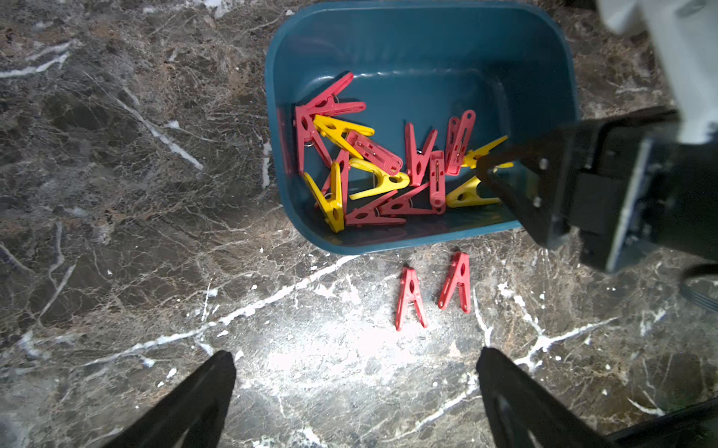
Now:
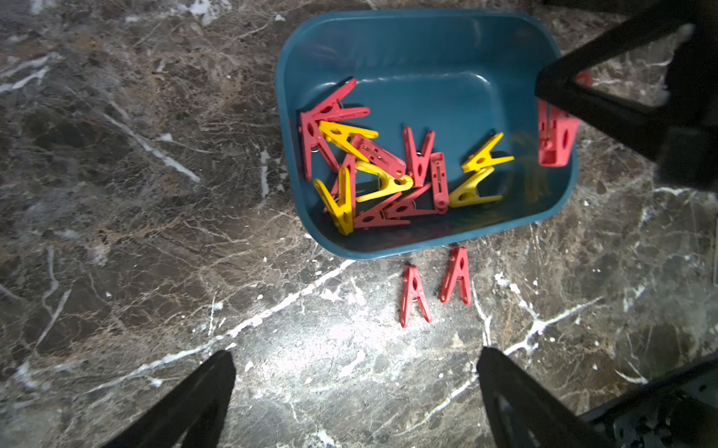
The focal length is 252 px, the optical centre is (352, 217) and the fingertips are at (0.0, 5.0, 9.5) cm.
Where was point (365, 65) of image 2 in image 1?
[364, 59]
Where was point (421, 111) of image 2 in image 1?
[421, 109]
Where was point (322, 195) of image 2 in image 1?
[312, 190]
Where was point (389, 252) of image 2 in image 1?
[380, 248]
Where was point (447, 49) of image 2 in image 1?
[450, 43]
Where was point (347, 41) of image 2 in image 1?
[344, 33]
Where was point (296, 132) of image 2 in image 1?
[290, 126]
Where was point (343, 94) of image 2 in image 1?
[340, 89]
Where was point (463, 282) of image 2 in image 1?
[463, 289]
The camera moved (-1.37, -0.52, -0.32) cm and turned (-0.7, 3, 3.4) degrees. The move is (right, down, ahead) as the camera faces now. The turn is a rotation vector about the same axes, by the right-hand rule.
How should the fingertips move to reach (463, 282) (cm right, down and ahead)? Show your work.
Same point in image 1: (463, 289)
Lens distortion: small
Corrected for the turn = (463, 289) rotated by (0.7, -3, -3.4) degrees = (451, 278)
Parallax in x = 451 - 463 = -12 px
Pixels from centre = 451 - 352 = 99 px
Depth = (focal length * move right - pixels from centre * move ahead) / parallax = (252 * (-1.37) - 99 * (-0.32)) / (-12) = (-345.24 - (-31.68)) / (-12) = -313.56 / (-12) = 26.1 cm
Right of the camera ≈ 11.5 cm
Down from the camera ≈ 6.3 cm
From the fingertips = (right, down, depth) - fingertips = (11.5, 6.3, 26.1) - (0.0, 5.0, 9.5) = (11.5, 1.3, 16.6) cm
If I closed now, would that point be between the fingertips? no
